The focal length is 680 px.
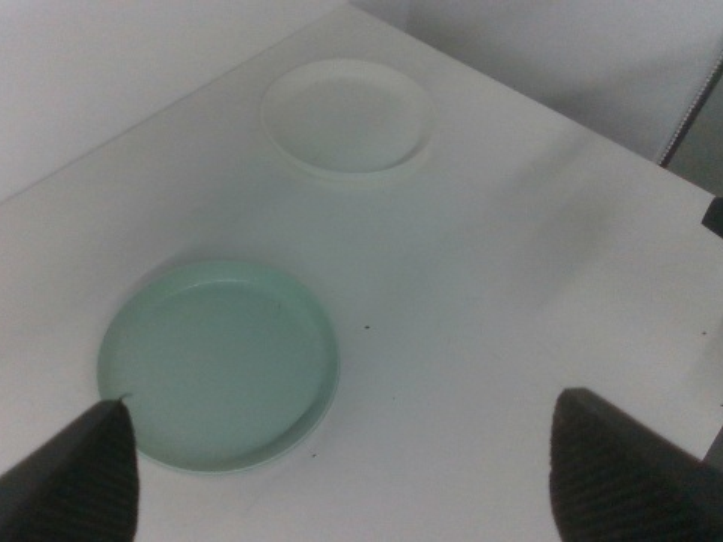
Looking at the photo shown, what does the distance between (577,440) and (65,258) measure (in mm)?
602

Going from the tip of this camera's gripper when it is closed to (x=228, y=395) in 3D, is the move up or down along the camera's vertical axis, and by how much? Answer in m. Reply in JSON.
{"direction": "down", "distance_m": 0.069}

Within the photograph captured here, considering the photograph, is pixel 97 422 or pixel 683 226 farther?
pixel 683 226

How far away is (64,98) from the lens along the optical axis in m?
0.630

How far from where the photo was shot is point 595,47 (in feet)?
2.796

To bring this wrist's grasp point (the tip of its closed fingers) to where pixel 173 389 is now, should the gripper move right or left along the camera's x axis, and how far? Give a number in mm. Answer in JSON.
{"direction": "left", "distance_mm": 148}

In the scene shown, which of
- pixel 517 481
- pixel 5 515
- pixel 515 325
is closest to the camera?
pixel 5 515

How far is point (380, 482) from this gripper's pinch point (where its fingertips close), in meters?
0.406

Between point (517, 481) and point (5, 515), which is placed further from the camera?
point (517, 481)

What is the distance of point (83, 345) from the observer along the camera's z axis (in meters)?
0.567

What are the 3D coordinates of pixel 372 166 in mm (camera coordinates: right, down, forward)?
(12, -108, 708)

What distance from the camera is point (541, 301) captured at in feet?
2.030

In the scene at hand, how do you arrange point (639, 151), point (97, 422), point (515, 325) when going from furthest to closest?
point (639, 151) > point (515, 325) > point (97, 422)

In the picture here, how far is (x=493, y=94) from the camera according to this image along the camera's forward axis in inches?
31.39

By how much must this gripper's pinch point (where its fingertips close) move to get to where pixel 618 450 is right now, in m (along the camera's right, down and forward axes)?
(0.039, -0.006, -0.022)

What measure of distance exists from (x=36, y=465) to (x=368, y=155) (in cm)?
64.5

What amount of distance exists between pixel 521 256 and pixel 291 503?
313mm

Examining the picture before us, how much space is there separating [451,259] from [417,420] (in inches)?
6.61

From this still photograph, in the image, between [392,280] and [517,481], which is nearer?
[517,481]

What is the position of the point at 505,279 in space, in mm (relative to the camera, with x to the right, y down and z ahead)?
(130, 8, 631)

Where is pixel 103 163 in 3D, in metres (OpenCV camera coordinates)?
(-0.269, -0.112, 0.698)

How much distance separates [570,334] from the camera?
600mm

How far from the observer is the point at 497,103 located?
0.786 metres

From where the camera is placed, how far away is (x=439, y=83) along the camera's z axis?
80.4 centimetres

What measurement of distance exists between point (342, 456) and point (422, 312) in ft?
0.498

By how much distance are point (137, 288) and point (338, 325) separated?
0.614 feet

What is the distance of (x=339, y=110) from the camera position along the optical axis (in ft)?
2.489
